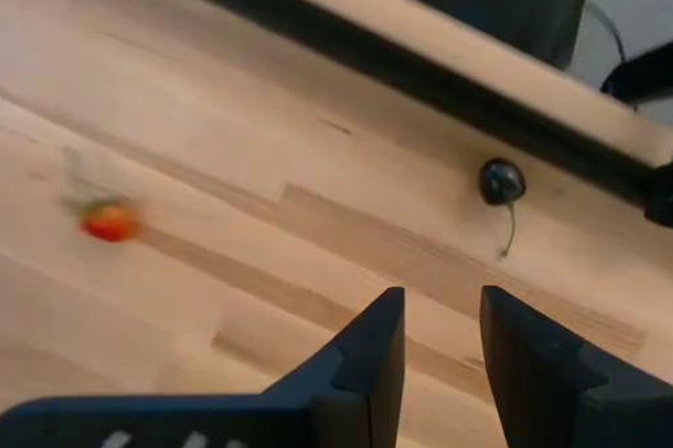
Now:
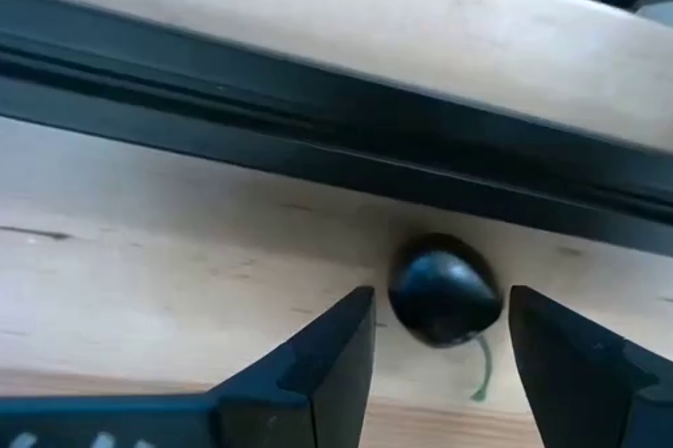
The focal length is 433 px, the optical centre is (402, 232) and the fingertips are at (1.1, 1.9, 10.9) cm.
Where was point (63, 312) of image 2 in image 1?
[332, 166]
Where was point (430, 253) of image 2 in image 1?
[500, 164]
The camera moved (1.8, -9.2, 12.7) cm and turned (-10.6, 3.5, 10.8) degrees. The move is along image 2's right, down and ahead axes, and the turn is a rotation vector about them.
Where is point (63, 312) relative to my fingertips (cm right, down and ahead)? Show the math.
Same point in image 1: (332, 166)
Lens distortion: small
With the camera's turn undone = (332, 166) rotated by (10.6, -3.5, -10.8) degrees = (281, 98)
Parallax in x = 281 − 63 = 218 px
Pixels from centre = 281 − 402 = -121 px
Depth = (focal length × move right − pixels from centre × move ahead) ÷ parallax = (433 × 1.8 − (-121) × 12.7) ÷ 218 = (779.4 − (-1536.7)) ÷ 218 = 2316.1 ÷ 218 = 10.6 cm
Right of the camera = (x − centre x) × depth ÷ focal length = (63 − 402) × 10.6 ÷ 433 = -8.3 cm
Down from the camera = (y − centre y) × depth ÷ focal length = (312 − 232) × 10.6 ÷ 433 = 2.0 cm
Offset = (right, down, depth) − fingertips = (-8.3, 2.0, 10.6) − (1.1, 1.9, 10.9) = (-9.4, 0.1, -0.3) cm
Between the fingers? no
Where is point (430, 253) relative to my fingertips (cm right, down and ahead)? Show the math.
Same point in image 1: (500, 164)
Lens distortion: small
With the camera's turn undone = (500, 164) rotated by (10.6, -3.5, -10.8) degrees = (454, 64)
Parallax in y = 64 − 253 = -189 px
Pixels from centre = 64 − 232 = -168 px
Depth = (focal length × move down − pixels from centre × move ahead) ÷ parallax = (433 × (-9.2) − (-168) × 12.7) ÷ (-189) = (-3983.6 − (-2133.6)) ÷ (-189) = -1850 ÷ (-189) = 9.8 cm
Right of the camera = (x − centre x) × depth ÷ focal length = (430 − 402) × 9.8 ÷ 433 = 0.6 cm
Down from the camera = (y − centre y) × depth ÷ focal length = (253 − 232) × 9.8 ÷ 433 = 0.5 cm
Offset = (right, down, depth) − fingertips = (0.6, 0.5, 9.8) − (1.1, 1.9, 10.9) = (-0.5, -1.4, -1.1) cm
Between the fingers? maybe
